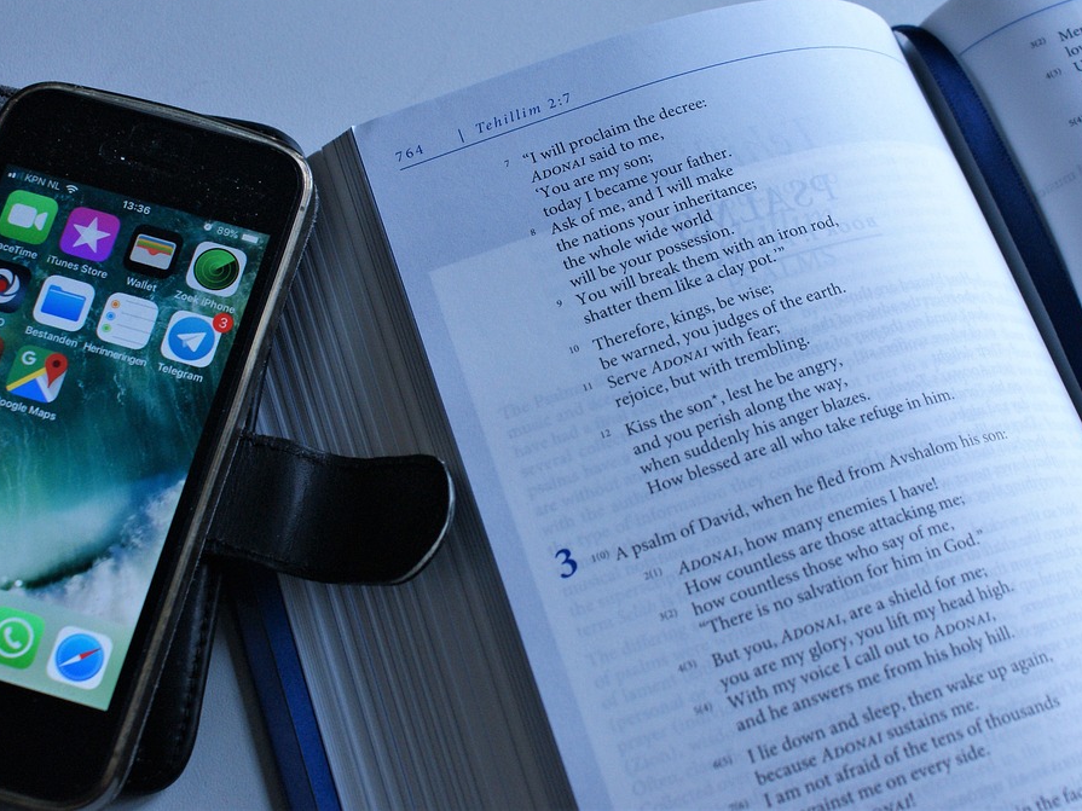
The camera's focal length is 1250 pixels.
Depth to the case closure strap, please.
22.0cm
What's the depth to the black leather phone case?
22.1cm
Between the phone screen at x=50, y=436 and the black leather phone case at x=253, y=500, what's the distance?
3.7cm
